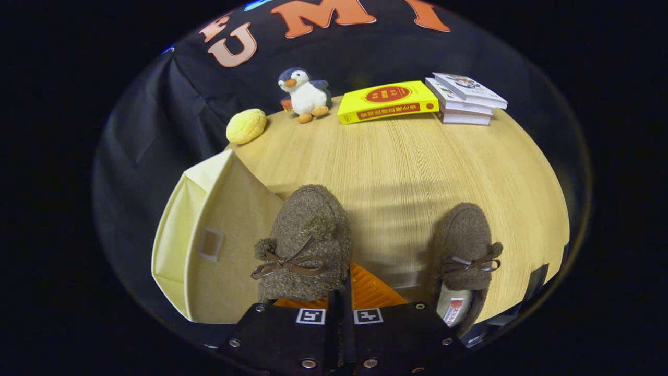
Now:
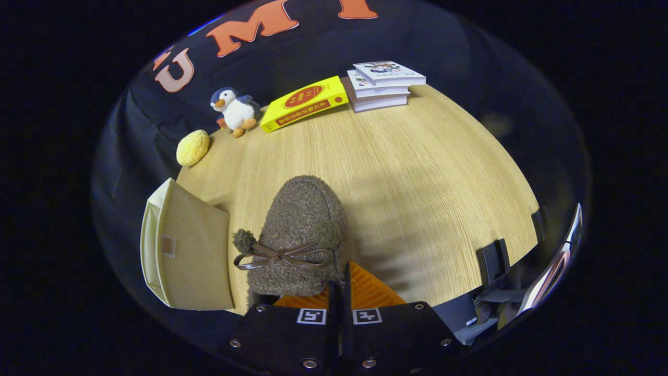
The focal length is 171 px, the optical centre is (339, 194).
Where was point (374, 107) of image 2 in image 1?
[460, 122]
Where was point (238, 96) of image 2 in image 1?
[311, 79]
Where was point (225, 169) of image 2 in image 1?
[287, 156]
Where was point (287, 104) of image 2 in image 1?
[368, 99]
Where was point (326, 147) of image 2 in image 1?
[420, 153]
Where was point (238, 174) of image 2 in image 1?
[306, 164]
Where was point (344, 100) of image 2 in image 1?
[435, 108]
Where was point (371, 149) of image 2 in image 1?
[466, 165]
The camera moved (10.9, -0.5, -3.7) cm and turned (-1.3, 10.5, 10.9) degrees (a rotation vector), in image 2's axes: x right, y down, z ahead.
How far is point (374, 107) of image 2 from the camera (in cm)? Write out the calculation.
Match in image 1: (460, 122)
Lens distortion: too large to triangulate
Estimated depth ≈ 39.3 cm
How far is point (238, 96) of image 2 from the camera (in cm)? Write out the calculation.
Match in image 1: (311, 79)
Lens distortion: too large to triangulate
Estimated depth ≈ 42.7 cm
